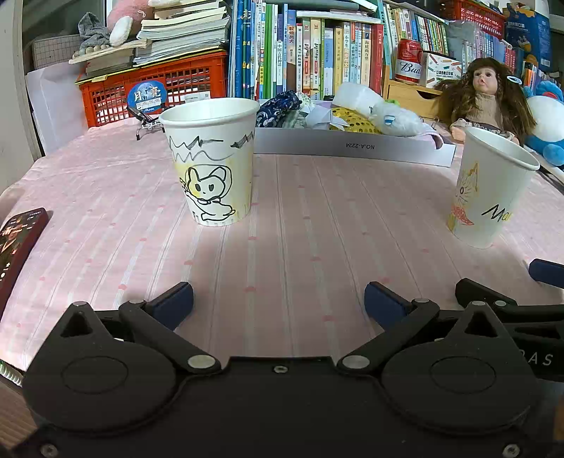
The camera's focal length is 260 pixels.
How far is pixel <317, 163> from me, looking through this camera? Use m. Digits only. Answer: 0.306
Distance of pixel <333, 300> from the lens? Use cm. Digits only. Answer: 15.2
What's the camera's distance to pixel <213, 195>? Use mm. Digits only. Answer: 191
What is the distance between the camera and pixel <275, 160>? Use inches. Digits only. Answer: 12.3
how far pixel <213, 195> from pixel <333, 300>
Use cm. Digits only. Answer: 11.3
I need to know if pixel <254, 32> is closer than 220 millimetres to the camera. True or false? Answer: False
